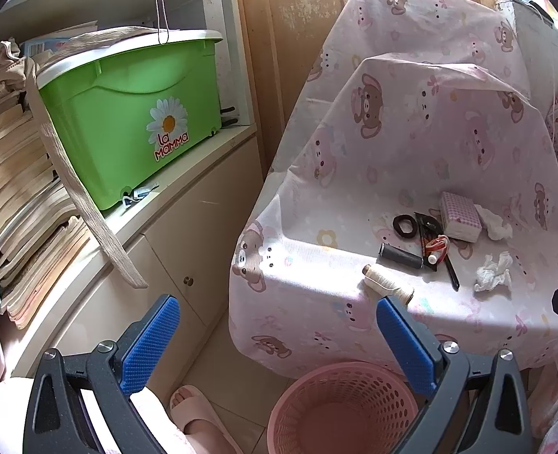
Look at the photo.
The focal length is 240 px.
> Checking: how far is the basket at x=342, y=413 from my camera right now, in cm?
41.4 cm
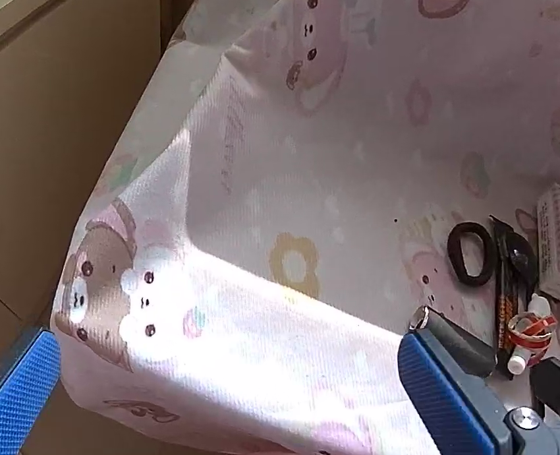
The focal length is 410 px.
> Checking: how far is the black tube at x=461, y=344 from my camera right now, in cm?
17.4 cm
